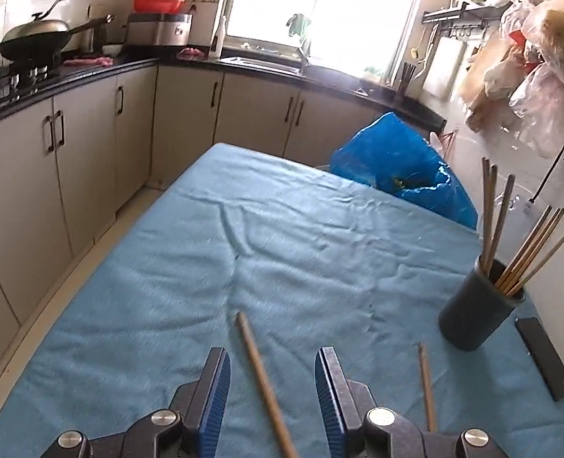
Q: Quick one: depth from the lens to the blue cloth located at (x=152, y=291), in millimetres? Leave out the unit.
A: 298
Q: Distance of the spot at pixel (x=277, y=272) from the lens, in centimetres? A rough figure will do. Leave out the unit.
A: 37
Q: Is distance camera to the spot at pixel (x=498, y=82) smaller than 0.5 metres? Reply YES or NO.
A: NO
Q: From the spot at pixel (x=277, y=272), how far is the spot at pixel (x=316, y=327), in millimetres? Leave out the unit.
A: 85
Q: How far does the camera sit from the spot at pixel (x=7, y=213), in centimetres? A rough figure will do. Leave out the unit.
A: 69
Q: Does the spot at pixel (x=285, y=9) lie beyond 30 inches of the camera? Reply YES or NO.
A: YES
